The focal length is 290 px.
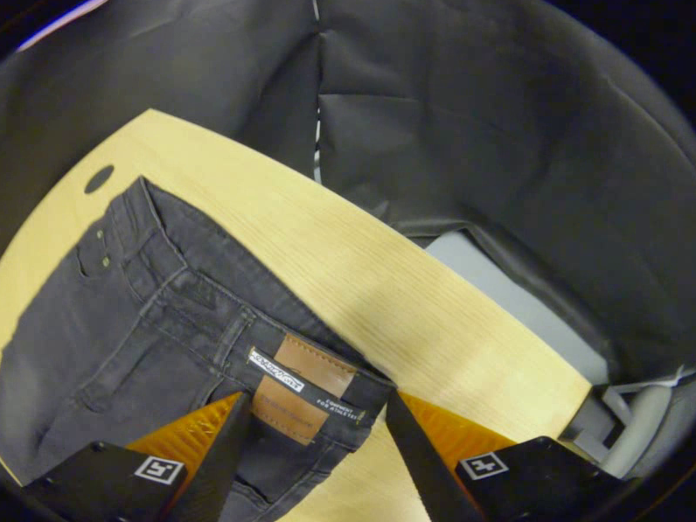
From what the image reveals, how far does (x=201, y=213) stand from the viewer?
0.649ft

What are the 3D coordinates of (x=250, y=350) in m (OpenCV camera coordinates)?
(-0.054, 0.056, 0.141)

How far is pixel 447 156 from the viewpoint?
75.7 centimetres

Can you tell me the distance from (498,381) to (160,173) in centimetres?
36.4

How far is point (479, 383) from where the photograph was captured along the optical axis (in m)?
0.15

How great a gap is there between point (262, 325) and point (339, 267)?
6.7cm

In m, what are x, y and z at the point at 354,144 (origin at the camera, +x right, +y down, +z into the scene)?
(0.029, -0.387, 0.757)

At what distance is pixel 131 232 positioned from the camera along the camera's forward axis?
0.18 meters

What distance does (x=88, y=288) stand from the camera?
158 millimetres

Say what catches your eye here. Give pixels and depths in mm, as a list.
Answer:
- waist (244,329): 147 mm

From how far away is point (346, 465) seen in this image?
11.9 cm

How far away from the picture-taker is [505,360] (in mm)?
154

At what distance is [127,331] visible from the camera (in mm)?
142

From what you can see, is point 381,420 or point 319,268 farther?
point 319,268

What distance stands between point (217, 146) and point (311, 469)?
1.080ft

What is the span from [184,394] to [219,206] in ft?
0.54

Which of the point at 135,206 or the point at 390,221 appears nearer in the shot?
the point at 135,206
